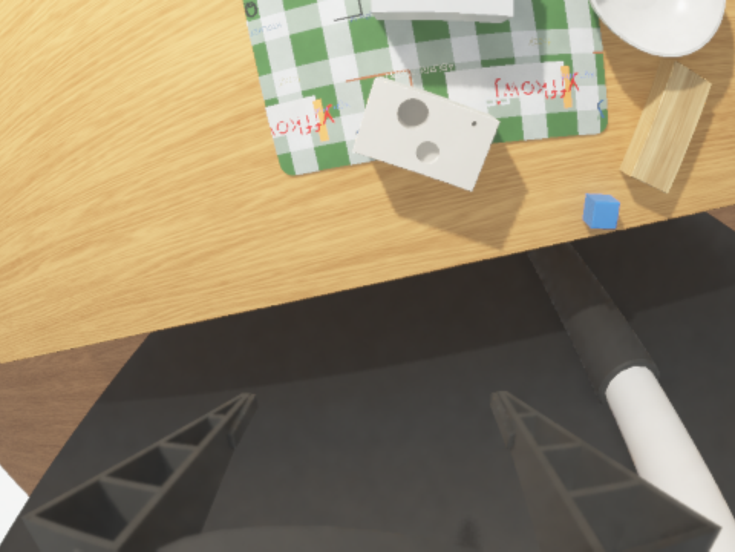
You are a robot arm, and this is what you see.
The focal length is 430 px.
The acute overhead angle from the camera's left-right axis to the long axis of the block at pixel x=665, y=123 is 75 deg.
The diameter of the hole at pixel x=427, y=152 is 1.9 cm.
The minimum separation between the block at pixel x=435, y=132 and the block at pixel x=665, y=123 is 14.7 cm.
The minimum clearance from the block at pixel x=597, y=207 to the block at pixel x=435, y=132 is 12.4 cm.
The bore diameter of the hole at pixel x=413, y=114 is 2.6 cm.
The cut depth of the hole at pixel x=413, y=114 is 2.5 cm.
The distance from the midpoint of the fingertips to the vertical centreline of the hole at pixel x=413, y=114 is 7.7 cm.
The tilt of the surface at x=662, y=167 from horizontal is 0 deg.
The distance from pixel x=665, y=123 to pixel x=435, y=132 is 22.6 cm.
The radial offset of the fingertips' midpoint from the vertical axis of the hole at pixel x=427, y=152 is 5.1 cm.
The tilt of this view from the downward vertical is 28 deg.
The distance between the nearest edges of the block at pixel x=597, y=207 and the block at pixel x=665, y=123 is 2.8 cm.
